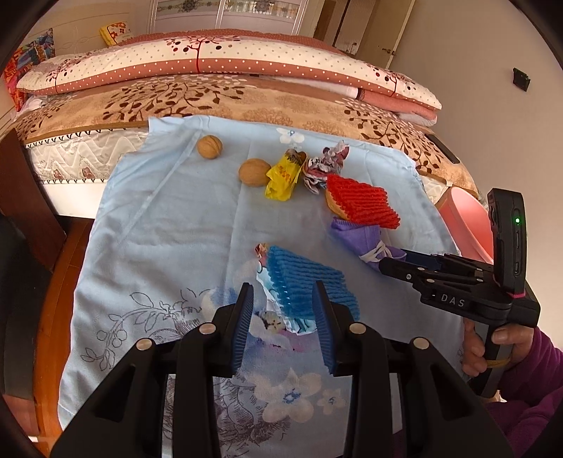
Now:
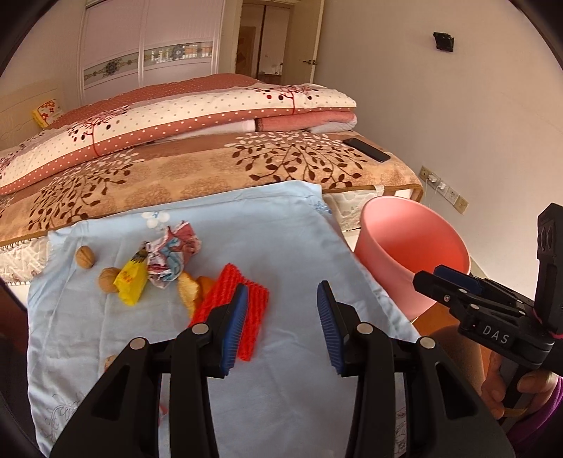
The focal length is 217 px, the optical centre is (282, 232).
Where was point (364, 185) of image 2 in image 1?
[439, 176]
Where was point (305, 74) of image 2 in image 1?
[382, 61]
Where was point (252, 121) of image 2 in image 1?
[356, 89]
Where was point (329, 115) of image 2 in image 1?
[418, 108]
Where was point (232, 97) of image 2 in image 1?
[346, 62]
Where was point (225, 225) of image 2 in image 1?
[352, 164]
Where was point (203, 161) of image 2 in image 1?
[320, 106]
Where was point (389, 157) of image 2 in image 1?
[458, 161]
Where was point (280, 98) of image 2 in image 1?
[386, 79]
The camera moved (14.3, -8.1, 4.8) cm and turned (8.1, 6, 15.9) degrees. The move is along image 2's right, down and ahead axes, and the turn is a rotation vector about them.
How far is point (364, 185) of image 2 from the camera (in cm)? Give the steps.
In image 1: (439, 176)
Lens distortion: too large to triangulate
Depth: about 52.0 cm
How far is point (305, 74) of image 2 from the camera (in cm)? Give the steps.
In image 1: (382, 61)
Lens distortion: too large to triangulate
Depth: about 214.7 cm
